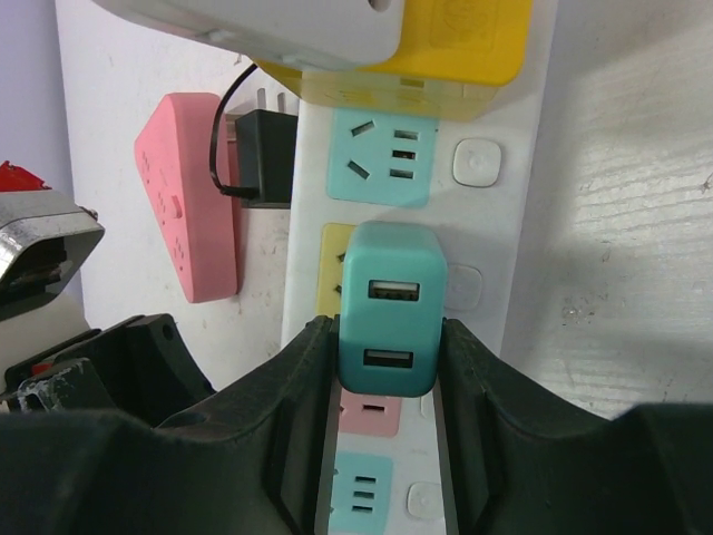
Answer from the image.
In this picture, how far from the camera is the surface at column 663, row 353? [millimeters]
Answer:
approximately 144 mm
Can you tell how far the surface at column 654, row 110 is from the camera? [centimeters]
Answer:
approximately 14.2 cm
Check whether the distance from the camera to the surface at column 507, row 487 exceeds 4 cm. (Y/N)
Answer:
Y
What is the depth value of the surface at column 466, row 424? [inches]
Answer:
approximately 3.7 in
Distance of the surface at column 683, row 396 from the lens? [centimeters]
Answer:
approximately 14.0 cm
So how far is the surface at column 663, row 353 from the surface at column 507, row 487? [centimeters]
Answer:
approximately 11.3 cm
